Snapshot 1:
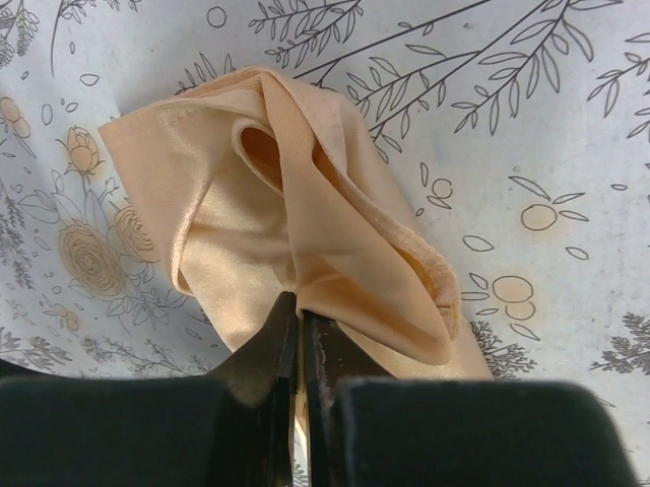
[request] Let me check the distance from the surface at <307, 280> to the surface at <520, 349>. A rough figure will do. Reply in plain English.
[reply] Straight-line distance, the surface at <307, 280> to the surface at <520, 349>: 72 millimetres.
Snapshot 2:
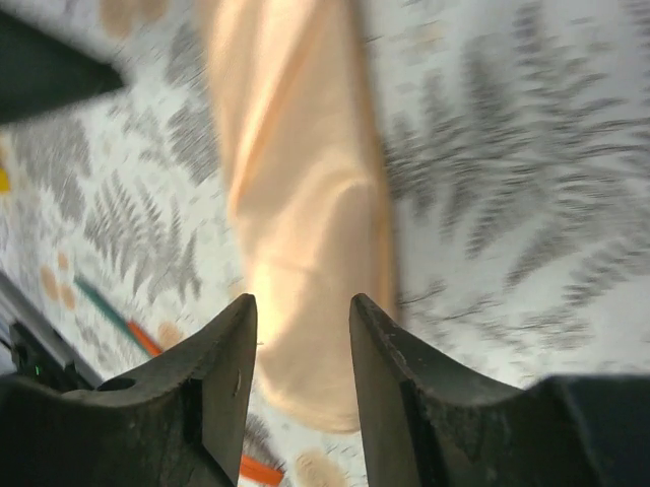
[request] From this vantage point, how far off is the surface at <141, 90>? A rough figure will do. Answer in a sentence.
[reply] Seen from the camera, the surface at <141, 90> lies at a depth of 281 millimetres.
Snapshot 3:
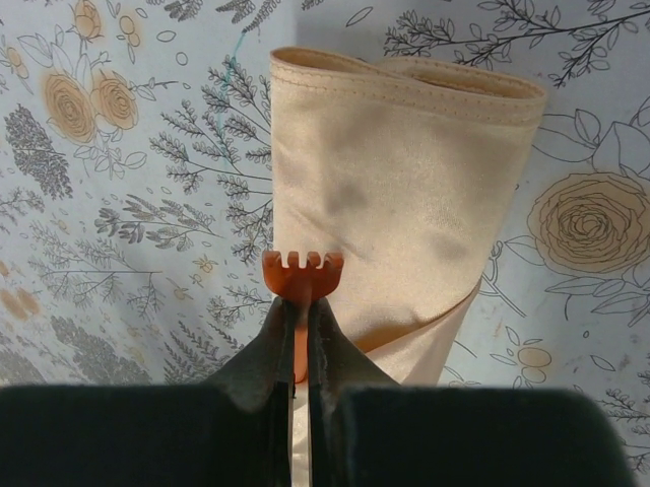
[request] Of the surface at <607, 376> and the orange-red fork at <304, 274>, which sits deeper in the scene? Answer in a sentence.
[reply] Of the surface at <607, 376> and the orange-red fork at <304, 274>, the one sitting further away is the surface at <607, 376>.
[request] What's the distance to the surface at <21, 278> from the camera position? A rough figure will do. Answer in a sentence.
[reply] The distance from the camera to the surface at <21, 278> comes out to 384 millimetres.
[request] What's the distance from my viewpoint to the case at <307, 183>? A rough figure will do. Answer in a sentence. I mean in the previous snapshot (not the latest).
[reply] The case at <307, 183> lies at roughly 207 millimetres from the camera.
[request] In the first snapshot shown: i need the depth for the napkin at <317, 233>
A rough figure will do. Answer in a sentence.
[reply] The camera is separated from the napkin at <317, 233> by 121 millimetres.
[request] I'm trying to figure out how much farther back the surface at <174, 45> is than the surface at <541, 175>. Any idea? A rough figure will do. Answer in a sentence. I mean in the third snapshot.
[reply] Seen from the camera, the surface at <174, 45> lies further off than the surface at <541, 175> by about 38 millimetres.
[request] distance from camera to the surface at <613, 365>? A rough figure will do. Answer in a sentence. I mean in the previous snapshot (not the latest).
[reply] By my estimate, the surface at <613, 365> is 160 millimetres from the camera.
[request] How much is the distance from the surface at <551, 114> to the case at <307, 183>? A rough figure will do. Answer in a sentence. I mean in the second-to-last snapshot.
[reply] In the real scene, the surface at <551, 114> and the case at <307, 183> are separated by 102 millimetres, point to point.
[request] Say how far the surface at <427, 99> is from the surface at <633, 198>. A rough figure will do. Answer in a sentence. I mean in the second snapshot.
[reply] The actual distance between the surface at <427, 99> and the surface at <633, 198> is close to 79 millimetres.
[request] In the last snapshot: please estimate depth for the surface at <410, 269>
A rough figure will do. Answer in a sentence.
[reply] From where the picture was taken, the surface at <410, 269> is about 169 millimetres away.
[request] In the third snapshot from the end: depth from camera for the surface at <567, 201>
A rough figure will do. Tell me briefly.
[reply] The surface at <567, 201> is at a depth of 117 millimetres.
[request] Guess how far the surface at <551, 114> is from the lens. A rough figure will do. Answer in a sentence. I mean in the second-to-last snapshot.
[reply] From where the picture was taken, the surface at <551, 114> is about 154 millimetres away.
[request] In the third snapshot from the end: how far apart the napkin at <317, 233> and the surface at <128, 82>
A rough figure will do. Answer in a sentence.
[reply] The distance from the napkin at <317, 233> to the surface at <128, 82> is 88 millimetres.
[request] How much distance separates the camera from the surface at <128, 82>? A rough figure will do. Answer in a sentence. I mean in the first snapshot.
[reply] Seen from the camera, the surface at <128, 82> lies at a depth of 148 millimetres.
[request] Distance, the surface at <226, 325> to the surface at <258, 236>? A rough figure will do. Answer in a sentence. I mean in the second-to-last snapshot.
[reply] The surface at <226, 325> and the surface at <258, 236> are 120 millimetres apart.
